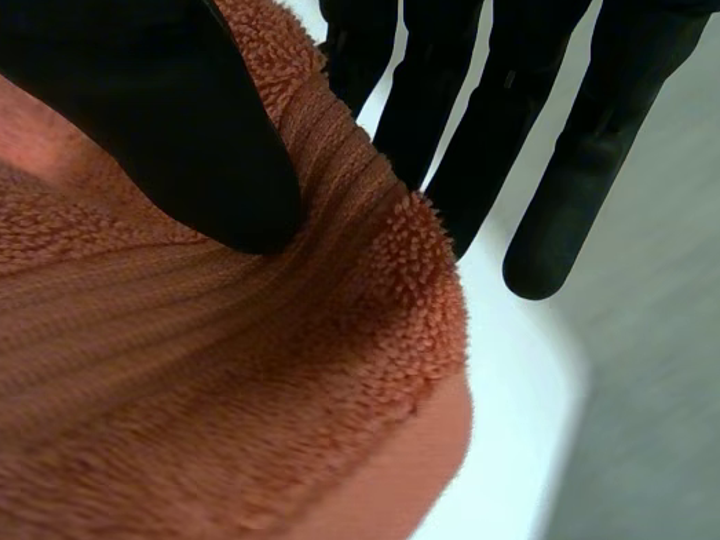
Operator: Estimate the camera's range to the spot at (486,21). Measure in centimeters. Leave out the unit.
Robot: 58
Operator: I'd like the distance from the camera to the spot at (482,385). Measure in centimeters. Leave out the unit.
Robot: 48
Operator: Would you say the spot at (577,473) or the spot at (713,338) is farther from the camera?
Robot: spot at (577,473)
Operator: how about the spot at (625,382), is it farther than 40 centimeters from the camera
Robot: Yep.
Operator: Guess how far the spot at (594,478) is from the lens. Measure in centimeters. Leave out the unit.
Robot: 68
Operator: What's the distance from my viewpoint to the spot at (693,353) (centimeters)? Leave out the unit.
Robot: 58
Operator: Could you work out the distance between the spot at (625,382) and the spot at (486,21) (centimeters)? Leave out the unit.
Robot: 44
